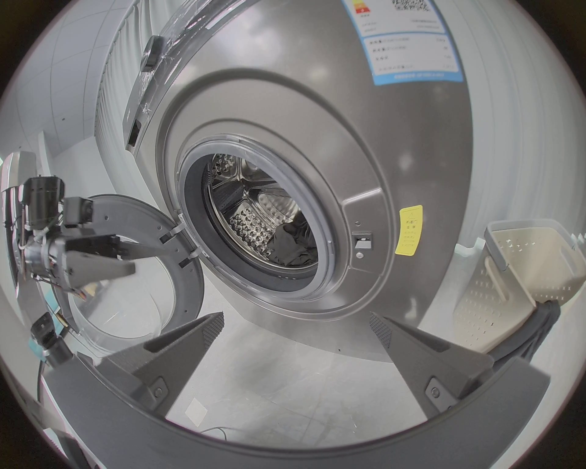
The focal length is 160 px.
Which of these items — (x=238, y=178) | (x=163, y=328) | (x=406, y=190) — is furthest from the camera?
(x=238, y=178)

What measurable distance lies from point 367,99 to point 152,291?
0.520 m

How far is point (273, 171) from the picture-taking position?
6.19 inches

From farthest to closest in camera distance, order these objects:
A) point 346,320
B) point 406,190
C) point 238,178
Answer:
point 238,178
point 346,320
point 406,190

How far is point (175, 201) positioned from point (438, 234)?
45.3cm

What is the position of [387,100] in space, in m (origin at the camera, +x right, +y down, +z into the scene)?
(0.064, -0.091, 0.078)

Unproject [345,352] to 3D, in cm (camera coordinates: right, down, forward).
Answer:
(15.8, 36.0, 39.7)

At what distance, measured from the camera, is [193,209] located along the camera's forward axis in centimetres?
30.8

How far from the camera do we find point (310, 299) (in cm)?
28.4

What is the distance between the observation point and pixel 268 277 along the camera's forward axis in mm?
379

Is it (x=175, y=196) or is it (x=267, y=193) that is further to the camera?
(x=267, y=193)

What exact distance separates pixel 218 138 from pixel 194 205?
197 millimetres

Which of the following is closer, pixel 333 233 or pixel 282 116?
pixel 282 116

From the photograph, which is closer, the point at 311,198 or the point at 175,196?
the point at 311,198

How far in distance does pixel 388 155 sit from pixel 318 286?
0.205m

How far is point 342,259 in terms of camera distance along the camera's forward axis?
193 millimetres

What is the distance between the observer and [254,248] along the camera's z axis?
17.81 inches

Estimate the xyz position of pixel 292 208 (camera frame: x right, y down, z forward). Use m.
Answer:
(-0.004, -0.093, 0.570)

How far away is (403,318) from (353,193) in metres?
0.219

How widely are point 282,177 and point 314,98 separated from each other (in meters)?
0.080

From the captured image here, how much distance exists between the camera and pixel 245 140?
0.491ft

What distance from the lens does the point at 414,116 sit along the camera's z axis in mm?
76

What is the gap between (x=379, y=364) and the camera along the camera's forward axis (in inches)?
14.05
